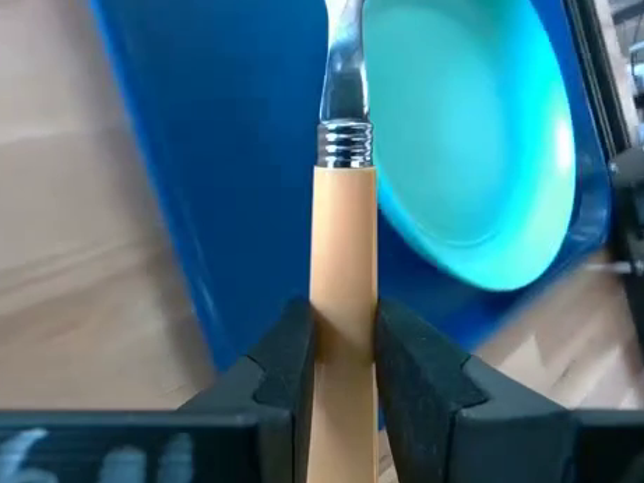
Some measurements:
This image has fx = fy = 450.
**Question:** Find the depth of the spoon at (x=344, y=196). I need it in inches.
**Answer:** 3.7 in

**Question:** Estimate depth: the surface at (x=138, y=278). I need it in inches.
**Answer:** 7.6 in

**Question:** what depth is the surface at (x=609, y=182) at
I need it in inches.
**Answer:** 18.5 in

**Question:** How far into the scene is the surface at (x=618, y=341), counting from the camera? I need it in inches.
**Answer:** 19.7 in

